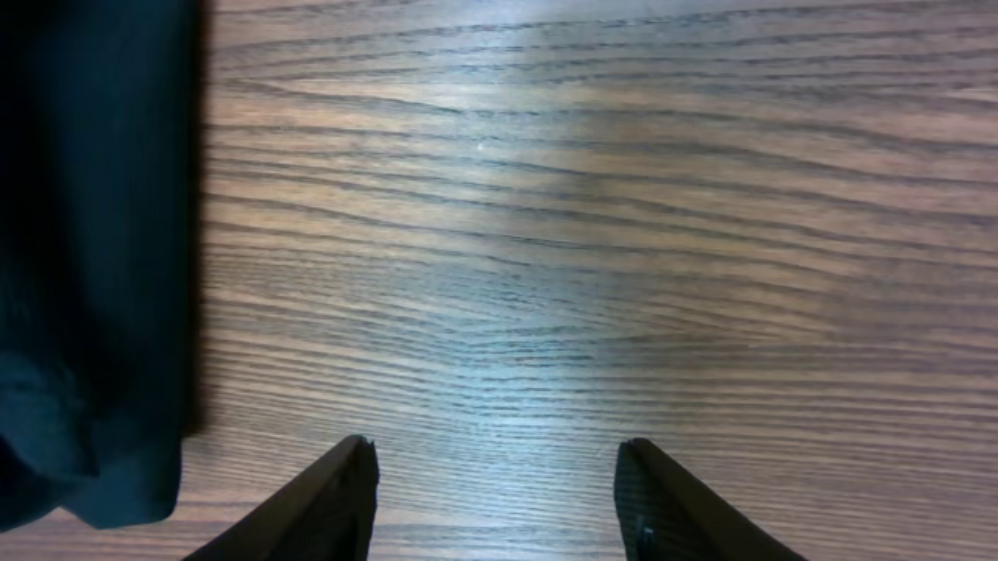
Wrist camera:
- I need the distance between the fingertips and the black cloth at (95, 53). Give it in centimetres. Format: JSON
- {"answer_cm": 15.0}
